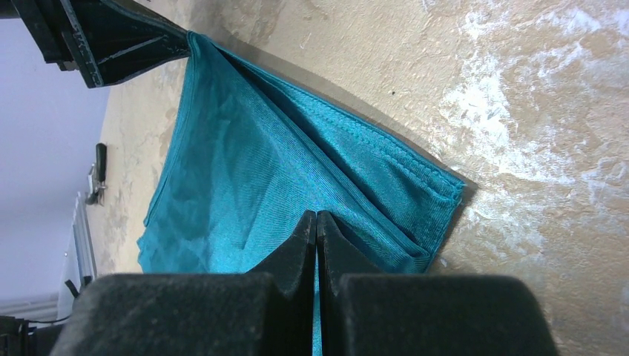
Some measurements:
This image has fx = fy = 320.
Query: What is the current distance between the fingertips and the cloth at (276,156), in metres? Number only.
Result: 0.051
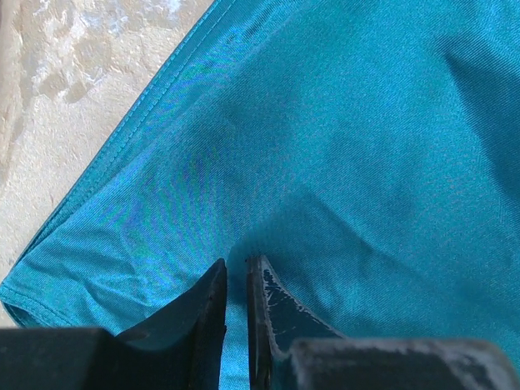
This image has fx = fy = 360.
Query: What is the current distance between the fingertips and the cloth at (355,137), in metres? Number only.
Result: 0.067
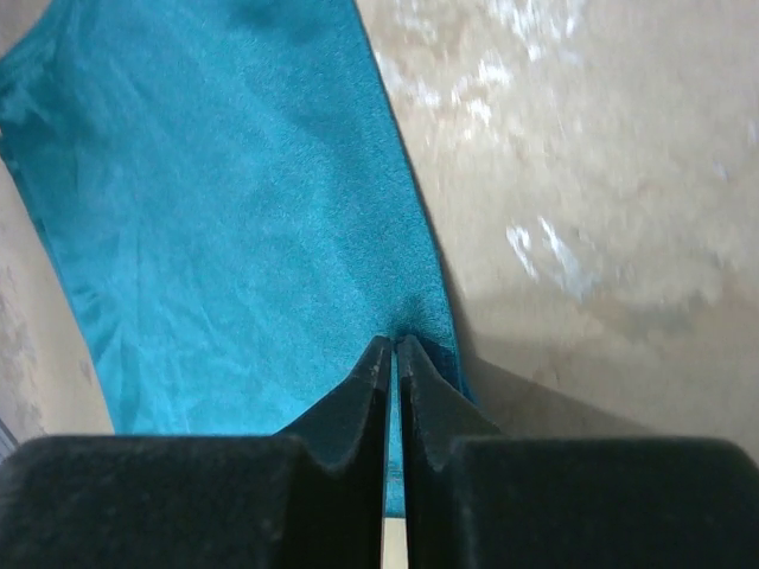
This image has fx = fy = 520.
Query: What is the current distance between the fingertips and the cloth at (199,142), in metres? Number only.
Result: 0.112
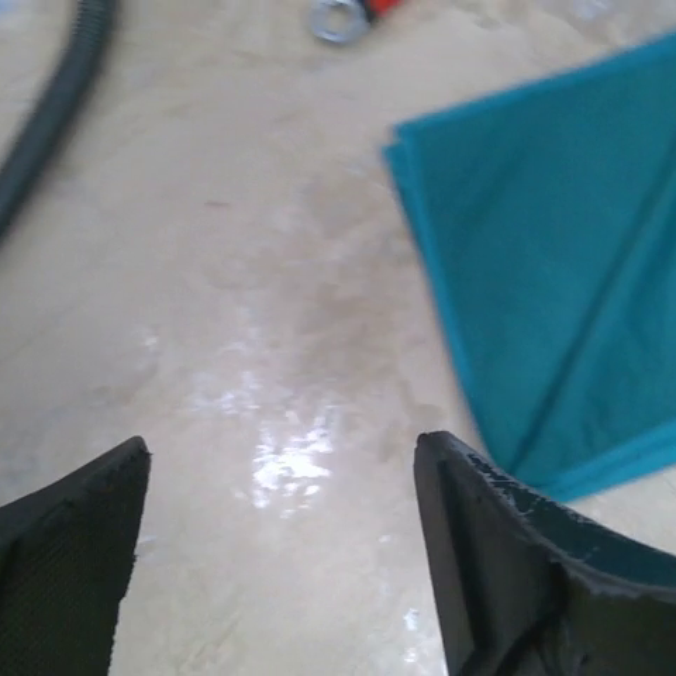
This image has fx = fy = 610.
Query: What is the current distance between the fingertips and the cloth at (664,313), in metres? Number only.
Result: 0.296
